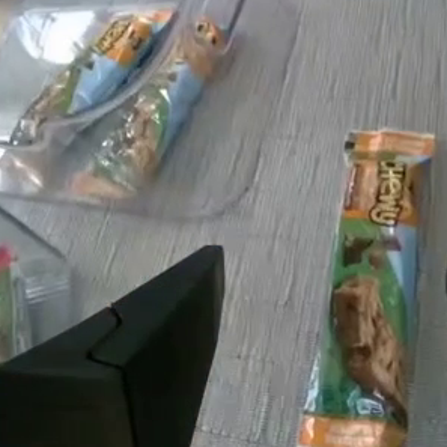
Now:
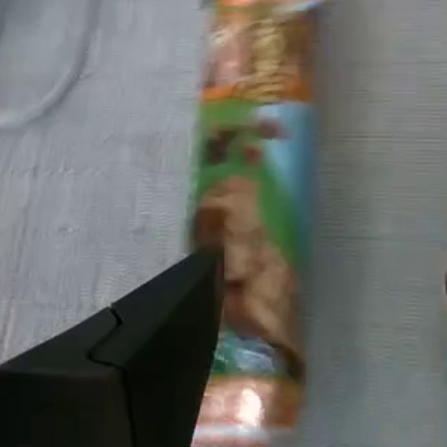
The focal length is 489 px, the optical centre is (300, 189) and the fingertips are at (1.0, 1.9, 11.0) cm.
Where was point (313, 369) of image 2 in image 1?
[413, 420]
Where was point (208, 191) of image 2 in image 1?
[345, 283]
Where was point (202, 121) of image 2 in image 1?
[340, 232]
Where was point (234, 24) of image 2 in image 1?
[364, 166]
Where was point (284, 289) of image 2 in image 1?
[396, 358]
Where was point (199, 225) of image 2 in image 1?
[337, 306]
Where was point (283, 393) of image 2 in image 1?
[390, 433]
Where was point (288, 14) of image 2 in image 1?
[404, 164]
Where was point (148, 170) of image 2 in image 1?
[295, 262]
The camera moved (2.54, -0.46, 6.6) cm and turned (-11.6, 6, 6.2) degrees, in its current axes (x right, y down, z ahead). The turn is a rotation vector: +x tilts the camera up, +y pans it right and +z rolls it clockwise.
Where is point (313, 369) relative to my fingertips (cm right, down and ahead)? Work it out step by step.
In image 1: (413, 420)
Lens distortion: small
Without the rotation = (413, 420) rotated by (11.6, -6, -6.2) degrees = (371, 296)
Shift in y = 296 - 369 = -73 px
Pixels from centre = 296 - 189 = 107 px
Depth = (focal length * move down - pixels from centre * move ahead) / shift = (489 * (-0.46) - 107 * 6.6) / (-73) = (-224.94 - 706.2) / (-73) = -931.14 / (-73) = 12.8 cm
Right of the camera = (x - centre x) * depth / focal length = (313 - 300) * 12.8 / 489 = 0.3 cm
Down from the camera = (y - centre y) * depth / focal length = (369 - 189) * 12.8 / 489 = 4.7 cm
Offset = (right, down, depth) - fingertips = (0.3, 4.7, 12.8) - (1.0, 1.9, 11.0) = (-0.7, 2.8, 1.8) cm
Would the fingertips close on that exact spot? no
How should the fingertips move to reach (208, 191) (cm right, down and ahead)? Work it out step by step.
In image 1: (345, 283)
Lens distortion: small
Without the rotation = (345, 283) rotated by (11.6, -6, -6.2) degrees = (298, 180)
Shift in x = 298 - 208 = 90 px
Pixels from centre = 298 - 300 = -2 px
Depth = (focal length * move right - pixels from centre * move ahead) / shift = (489 * 2.54 - (-2) * 6.6) / 90 = (1242.06 - (-13.2)) / 90 = 1255.26 / 90 = 13.9 cm
Right of the camera = (x - centre x) * depth / focal length = (208 - 300) * 13.9 / 489 = -2.6 cm
Down from the camera = (y - centre y) * depth / focal length = (191 - 189) * 13.9 / 489 = 0.1 cm
Offset = (right, down, depth) - fingertips = (-2.6, 0.1, 13.9) - (1.0, 1.9, 11.0) = (-3.6, -1.8, 2.9) cm
Would the fingertips close on that exact spot? no
